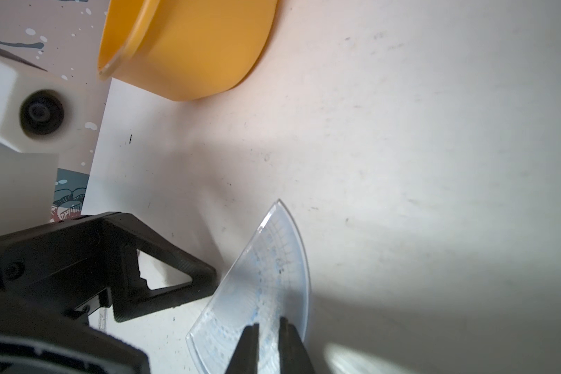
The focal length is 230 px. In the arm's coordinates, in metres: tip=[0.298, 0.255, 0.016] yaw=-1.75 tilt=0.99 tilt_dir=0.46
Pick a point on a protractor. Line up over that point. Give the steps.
Protractor: at (267, 286)
Spot straight below the gripper: (283, 332)
Gap right in the image ≈ -0.008 m
Gap up in the image ≈ 0.017 m
Image right, in the arm's axes = (cos(yaw), sin(yaw)) = (cos(-1.75), sin(-1.75)) = (-0.178, -0.984)
Image up, in the arm's axes = (-sin(yaw), cos(yaw)) = (0.984, -0.178)
Move = gap right × image right + gap up × image up = -0.008 × (-0.178, -0.984) + 0.017 × (0.984, -0.178) = (0.018, 0.005) m
New position = tip + move = (0.298, 0.255) + (0.018, 0.005) = (0.316, 0.260) m
Length of the move = √(0.018² + 0.005²) = 0.019 m
Lined up before moving (within 0.02 m)? 0.019 < 0.02, so yes
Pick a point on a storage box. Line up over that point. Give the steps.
Storage box: at (192, 46)
Spot straight below the gripper: (283, 332)
Gap right in the image ≈ -0.022 m
Gap up in the image ≈ 0.126 m
Image right, in the arm's axes = (cos(yaw), sin(yaw)) = (cos(-1.75), sin(-1.75)) = (-0.178, -0.984)
Image up, in the arm's axes = (-sin(yaw), cos(yaw)) = (0.984, -0.178)
Move = gap right × image right + gap up × image up = -0.022 × (-0.178, -0.984) + 0.126 × (0.984, -0.178) = (0.128, -0.001) m
New position = tip + move = (0.298, 0.255) + (0.128, -0.001) = (0.426, 0.254) m
Length of the move = √(0.128² + (-0.001)²) = 0.128 m
Lined up before moving (within 0.02 m)? 0.128 ≥ 0.02, so no
